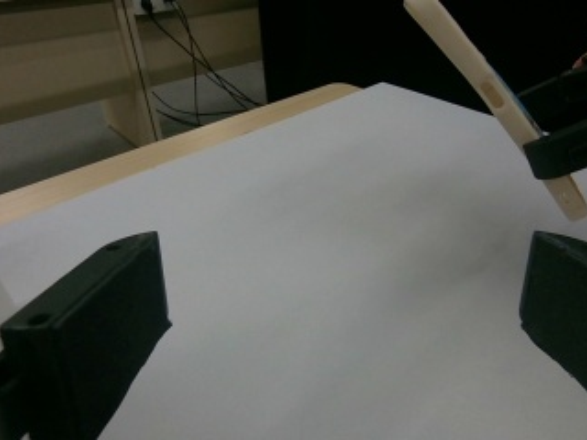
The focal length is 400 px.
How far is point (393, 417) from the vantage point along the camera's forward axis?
21.7 centimetres

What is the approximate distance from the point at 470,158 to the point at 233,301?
1.036 feet

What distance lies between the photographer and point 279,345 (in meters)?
0.256

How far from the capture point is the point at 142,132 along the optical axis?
5.892 ft

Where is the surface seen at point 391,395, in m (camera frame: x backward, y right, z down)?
(-0.227, 0.057, 0.101)

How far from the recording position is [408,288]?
11.49 inches

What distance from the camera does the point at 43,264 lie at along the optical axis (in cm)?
32.1

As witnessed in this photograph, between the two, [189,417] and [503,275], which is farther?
[503,275]

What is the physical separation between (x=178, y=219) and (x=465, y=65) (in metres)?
0.264

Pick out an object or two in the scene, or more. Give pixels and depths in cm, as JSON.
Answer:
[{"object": "phone case", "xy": [483, 87], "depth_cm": 20.8}]

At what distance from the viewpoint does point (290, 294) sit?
0.953 feet

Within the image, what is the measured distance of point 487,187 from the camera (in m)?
0.394

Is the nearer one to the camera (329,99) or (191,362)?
(191,362)

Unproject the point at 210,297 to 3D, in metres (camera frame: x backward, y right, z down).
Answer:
(-0.289, -0.060, 0.056)

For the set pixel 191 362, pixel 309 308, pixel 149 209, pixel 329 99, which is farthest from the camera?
pixel 329 99

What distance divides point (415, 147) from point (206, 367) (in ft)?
1.134

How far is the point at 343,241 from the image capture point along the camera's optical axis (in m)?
0.336

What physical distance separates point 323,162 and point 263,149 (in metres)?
0.077
